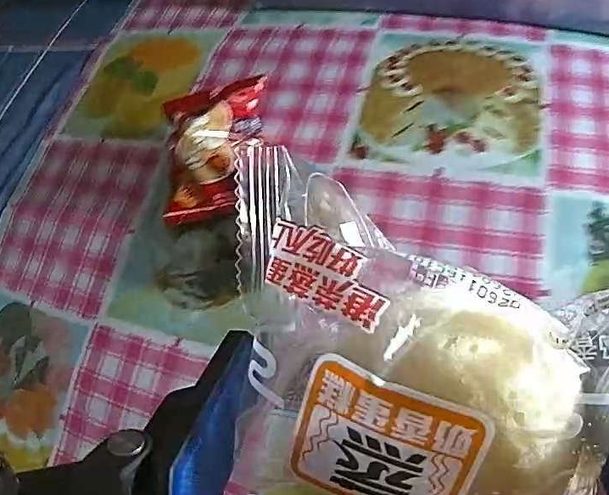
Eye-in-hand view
For point (156, 175) versus point (534, 492), the deeper object is point (156, 175).
For point (561, 208) versus point (217, 414), the deeper object is point (561, 208).
For point (14, 355) versus point (89, 447), the deeper object is point (14, 355).
The depth of point (556, 154) is 0.27 metres.
